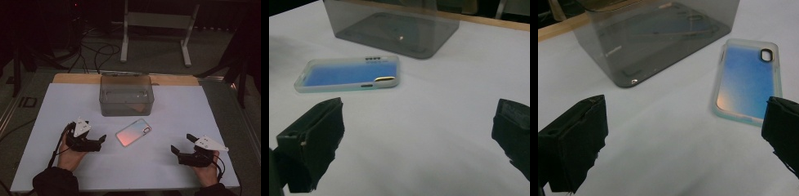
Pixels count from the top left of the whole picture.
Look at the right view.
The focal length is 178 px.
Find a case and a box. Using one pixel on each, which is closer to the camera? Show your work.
Case: at (748, 80), depth ≈ 23.0 cm
Box: at (659, 33), depth ≈ 20.2 cm
Comparison: 20.2 < 23.0
Answer: box
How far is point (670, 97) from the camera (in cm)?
21.7
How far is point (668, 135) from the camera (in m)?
0.185
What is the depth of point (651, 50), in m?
0.210
